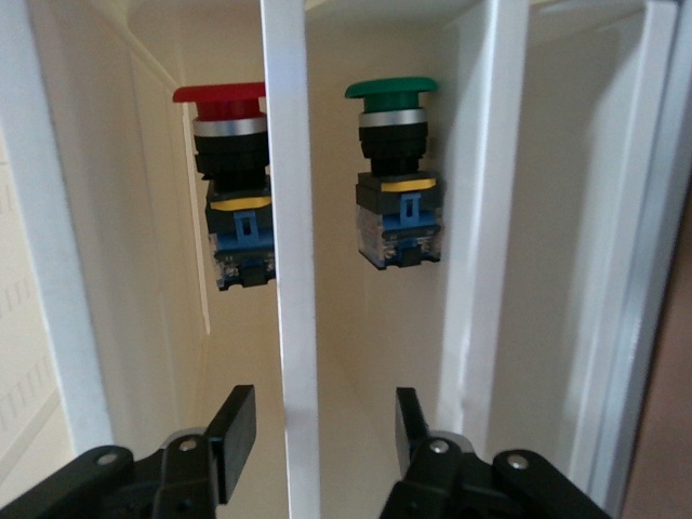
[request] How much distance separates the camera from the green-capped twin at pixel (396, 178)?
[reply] 16.9 cm or so.
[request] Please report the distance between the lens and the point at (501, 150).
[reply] 13.7 cm from the camera.
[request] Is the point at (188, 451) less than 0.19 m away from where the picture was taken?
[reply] Yes
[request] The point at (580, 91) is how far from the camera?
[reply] It's 18.0 cm away.
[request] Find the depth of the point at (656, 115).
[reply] Its depth is about 15.7 cm.
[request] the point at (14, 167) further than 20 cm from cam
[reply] No
